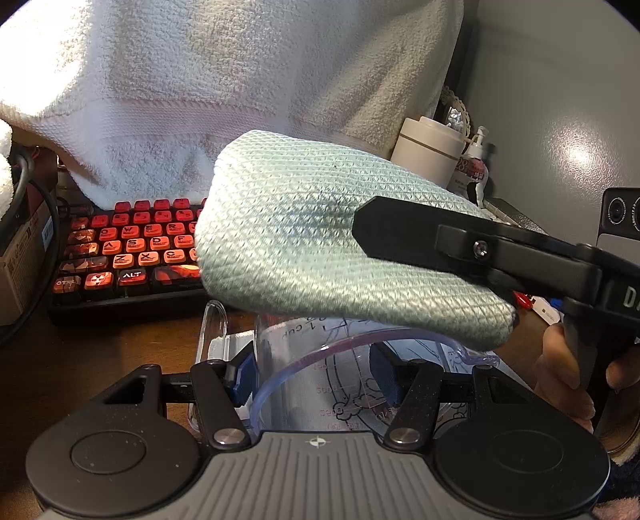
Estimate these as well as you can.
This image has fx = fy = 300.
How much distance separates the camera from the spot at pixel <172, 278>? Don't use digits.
Sixteen centimetres

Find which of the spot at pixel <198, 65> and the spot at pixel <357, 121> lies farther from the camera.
The spot at pixel <357, 121>

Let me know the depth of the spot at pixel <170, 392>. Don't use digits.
Eight centimetres

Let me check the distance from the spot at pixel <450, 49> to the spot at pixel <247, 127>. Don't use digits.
Thirty-four centimetres

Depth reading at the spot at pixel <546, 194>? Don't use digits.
Thirty-nine centimetres

